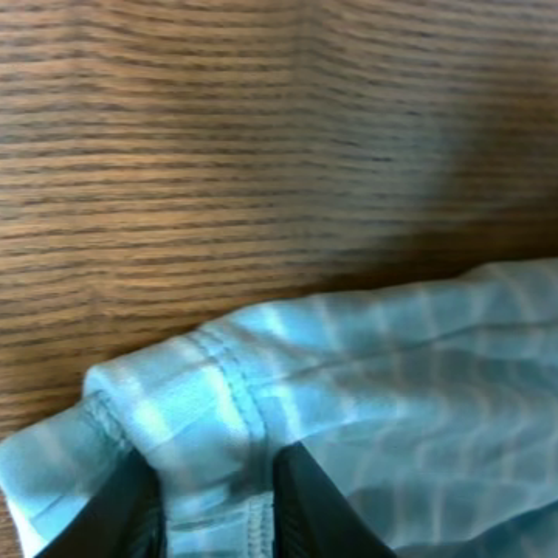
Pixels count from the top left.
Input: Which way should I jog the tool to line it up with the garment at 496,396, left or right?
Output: Right.
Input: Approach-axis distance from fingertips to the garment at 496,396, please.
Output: ~1.9 cm.
